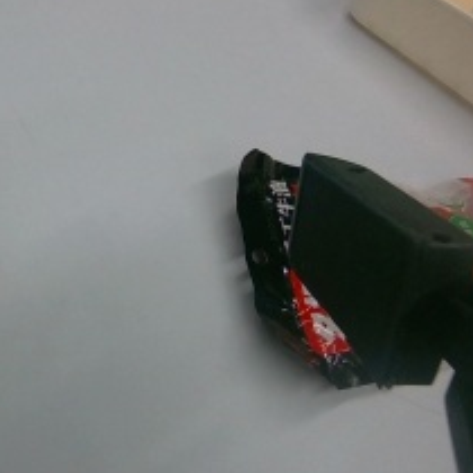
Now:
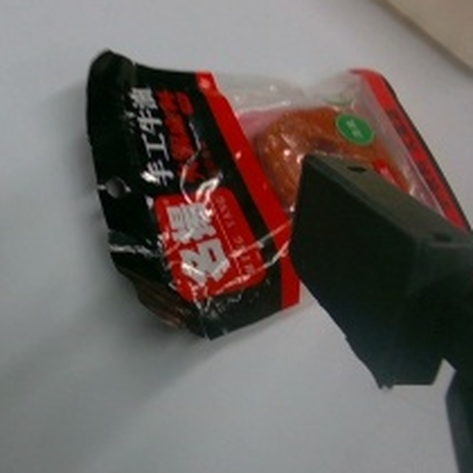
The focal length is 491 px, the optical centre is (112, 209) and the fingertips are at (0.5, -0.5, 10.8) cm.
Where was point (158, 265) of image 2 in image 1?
[293, 322]
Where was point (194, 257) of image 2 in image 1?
[323, 319]
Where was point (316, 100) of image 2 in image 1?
[430, 201]
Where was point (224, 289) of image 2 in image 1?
[350, 348]
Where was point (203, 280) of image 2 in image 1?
[332, 338]
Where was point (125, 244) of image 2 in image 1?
[266, 302]
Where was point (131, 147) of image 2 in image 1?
[271, 226]
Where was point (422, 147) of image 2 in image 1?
out of view
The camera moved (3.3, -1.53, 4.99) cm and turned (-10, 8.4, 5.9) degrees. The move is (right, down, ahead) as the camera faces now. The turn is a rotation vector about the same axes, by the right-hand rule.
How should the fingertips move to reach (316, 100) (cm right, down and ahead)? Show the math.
In image 1: (430, 201)
Lens distortion: small, but there's too little parallax to triangulate reliably
Estimated depth ≈ 22.8 cm
Right of the camera = (x - centre x) · depth / focal length = (316 - 112) · 22.8 / 491 = 9.5 cm
Down from the camera = (y - centre y) · depth / focal length = (100 - 209) · 22.8 / 491 = -5.1 cm
Offset = (right, down, depth) - fingertips = (9.5, -5.1, 22.8) - (0.5, -0.5, 10.8) = (9.0, -4.6, 12.0) cm
Is that point where the fingertips would close? no
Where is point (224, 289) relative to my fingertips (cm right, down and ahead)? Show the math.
In image 1: (350, 348)
Lens distortion: small
Without the rotation = (350, 348) rotated by (10, -8.4, -5.9) degrees = (269, 234)
Shift in y = 234 - 289 = -55 px
Pixels from centre = 234 - 209 = 25 px
Depth = (focal length · move down - pixels from centre · move ahead) / shift = (491 · (-1.53) - 25 · 4.99) / (-55) = (-751.23 - 124.75) / (-55) = -875.98 / (-55) = 15.9 cm
Right of the camera = (x - centre x) · depth / focal length = (224 - 112) · 15.9 / 491 = 3.6 cm
Down from the camera = (y - centre y) · depth / focal length = (289 - 209) · 15.9 / 491 = 2.6 cm
Offset = (right, down, depth) - fingertips = (3.6, 2.6, 15.9) - (0.5, -0.5, 10.8) = (3.1, 3.1, 5.1) cm
Is that point where the fingertips would close? no
